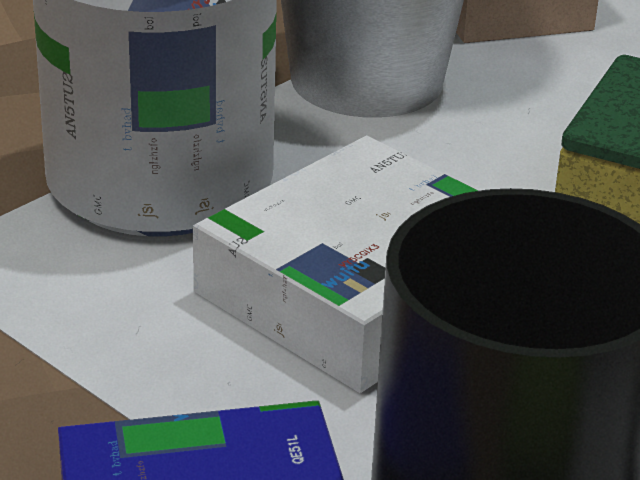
For this image, is the box at (x=318, y=254) less than 0.3 m away from the camera? True or false?
Answer: False.
Find the depth of the spot at (x=554, y=445). (in m) Number only.
Answer: 0.388
Which is further into the scene, the spot at (x=497, y=472) or the spot at (x=227, y=382)?
Answer: spot at (x=227, y=382)
Estimate the distance between the camera and the spot at (x=102, y=165). (in m) Number only.
Answer: 0.554
If I'm looking through this camera, how far away is the spot at (x=190, y=15)? (in m) Number only.
Answer: 0.522
depth from camera for the spot at (x=208, y=99)
(in m) Number only.
Answer: 0.542
